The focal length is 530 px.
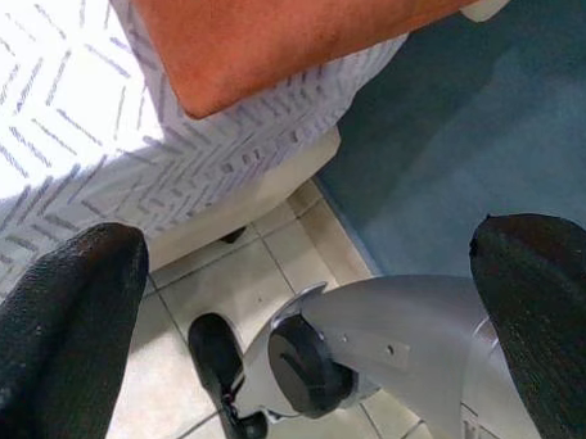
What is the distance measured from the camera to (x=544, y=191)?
54.1 cm

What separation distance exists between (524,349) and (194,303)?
0.680 metres

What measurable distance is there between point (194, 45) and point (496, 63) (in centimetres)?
36.2

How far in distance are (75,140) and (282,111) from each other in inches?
6.69

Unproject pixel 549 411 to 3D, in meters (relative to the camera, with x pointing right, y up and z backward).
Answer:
(0.038, -0.029, -0.079)

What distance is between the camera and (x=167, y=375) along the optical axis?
2.254ft

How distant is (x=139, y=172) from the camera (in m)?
0.350

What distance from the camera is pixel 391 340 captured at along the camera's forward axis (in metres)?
0.327

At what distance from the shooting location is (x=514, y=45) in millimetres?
493

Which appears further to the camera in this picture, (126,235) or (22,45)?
(22,45)

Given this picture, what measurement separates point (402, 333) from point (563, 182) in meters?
0.307

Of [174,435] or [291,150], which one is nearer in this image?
[291,150]

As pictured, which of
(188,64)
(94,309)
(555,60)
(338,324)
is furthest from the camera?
(555,60)

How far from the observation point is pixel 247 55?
0.895 feet

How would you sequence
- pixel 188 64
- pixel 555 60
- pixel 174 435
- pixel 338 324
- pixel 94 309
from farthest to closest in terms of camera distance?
1. pixel 174 435
2. pixel 555 60
3. pixel 338 324
4. pixel 188 64
5. pixel 94 309

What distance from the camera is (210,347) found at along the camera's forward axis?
0.706 metres

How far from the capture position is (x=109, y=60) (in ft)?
0.985

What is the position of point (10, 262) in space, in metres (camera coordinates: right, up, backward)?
(-0.192, -0.029, -0.345)

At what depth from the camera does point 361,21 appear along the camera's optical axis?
29.9 cm

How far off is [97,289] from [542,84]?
513mm

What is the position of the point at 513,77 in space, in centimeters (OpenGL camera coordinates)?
(21.7, 14.0, -50.8)

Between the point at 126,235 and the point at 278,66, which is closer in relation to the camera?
the point at 126,235

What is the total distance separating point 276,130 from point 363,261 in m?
0.409
